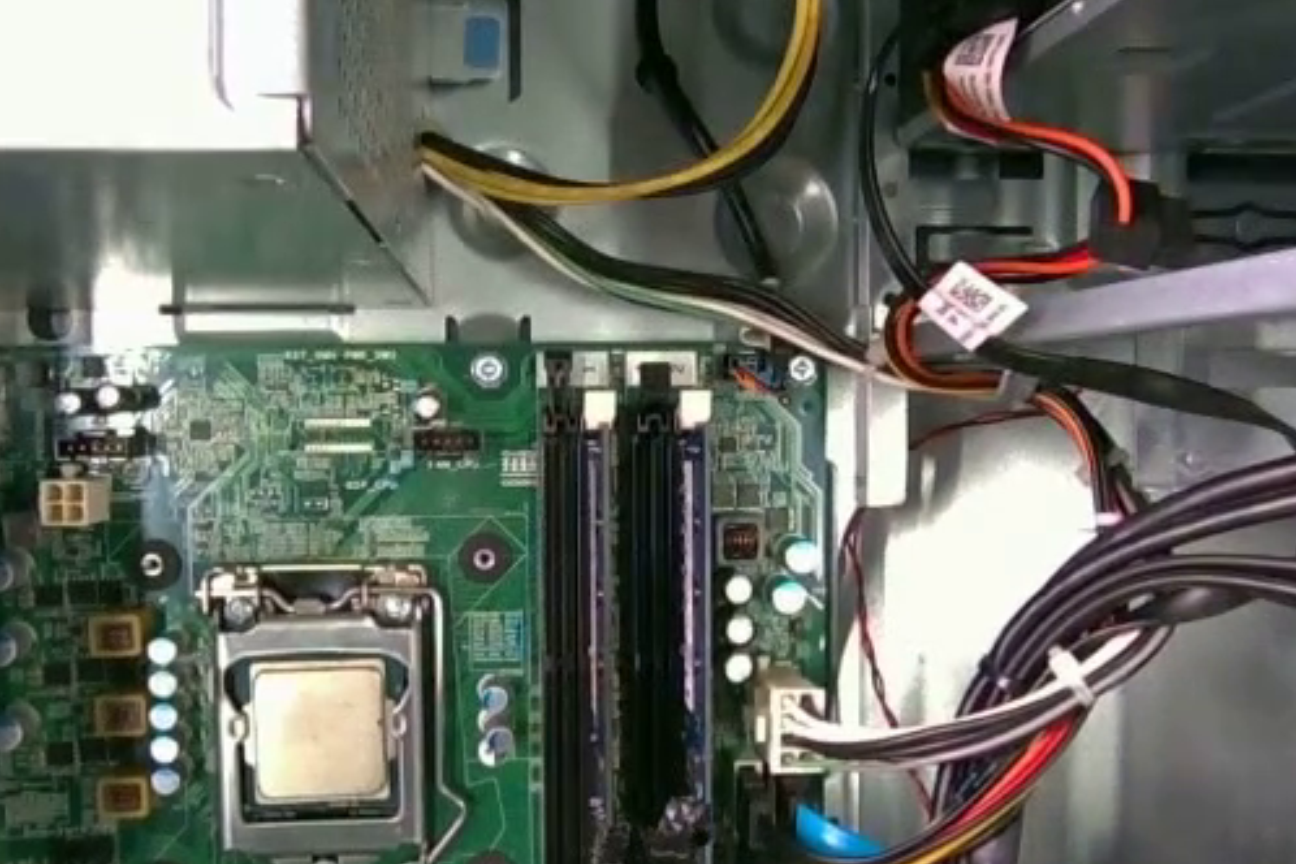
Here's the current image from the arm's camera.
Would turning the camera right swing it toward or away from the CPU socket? away from
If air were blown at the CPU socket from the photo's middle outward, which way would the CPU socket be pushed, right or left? left
